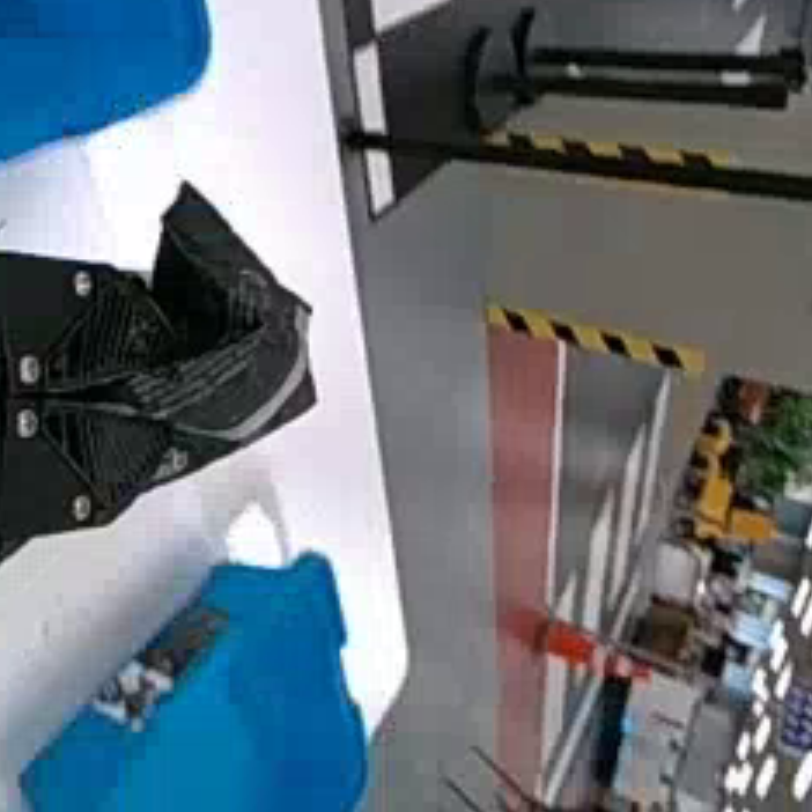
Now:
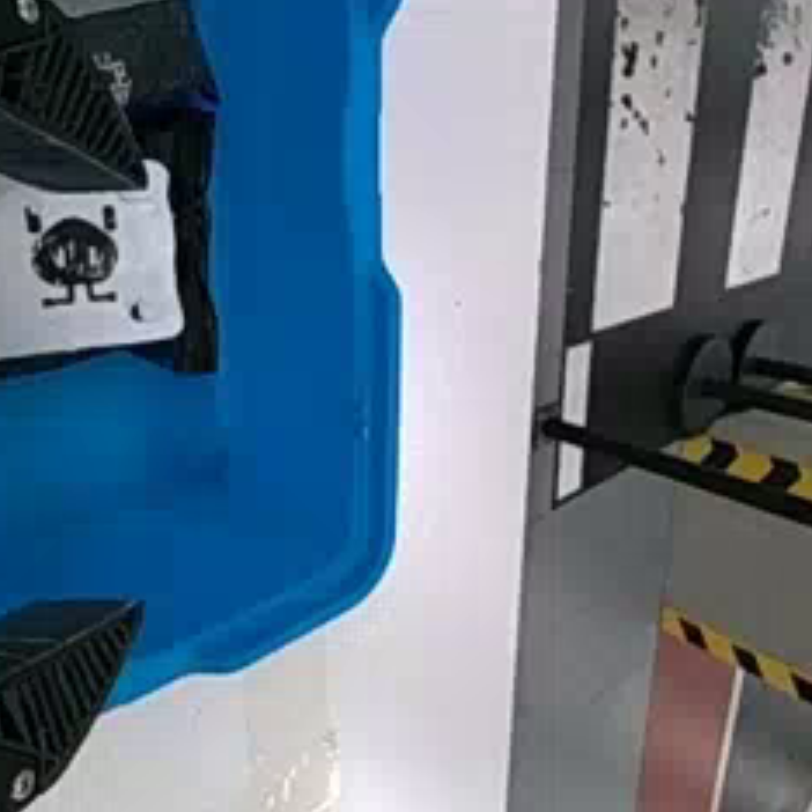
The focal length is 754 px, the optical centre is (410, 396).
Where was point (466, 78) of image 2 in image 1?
out of view
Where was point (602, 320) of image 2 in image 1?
[382, 18]
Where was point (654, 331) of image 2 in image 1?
[435, 29]
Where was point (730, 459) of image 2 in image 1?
[526, 145]
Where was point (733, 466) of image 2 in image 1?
[531, 147]
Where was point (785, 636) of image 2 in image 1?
[592, 302]
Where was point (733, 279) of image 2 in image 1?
out of view
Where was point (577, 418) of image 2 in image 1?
[377, 124]
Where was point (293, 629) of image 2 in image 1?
[140, 105]
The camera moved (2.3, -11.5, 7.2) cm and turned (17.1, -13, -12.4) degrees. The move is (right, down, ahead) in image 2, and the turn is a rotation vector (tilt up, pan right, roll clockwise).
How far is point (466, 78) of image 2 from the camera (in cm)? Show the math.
Match in image 1: out of view, so can't triangulate
Depth by eye: about 35.2 cm
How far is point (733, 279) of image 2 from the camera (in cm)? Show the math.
Match in image 1: out of view, so can't triangulate
Depth by eye: about 238.5 cm
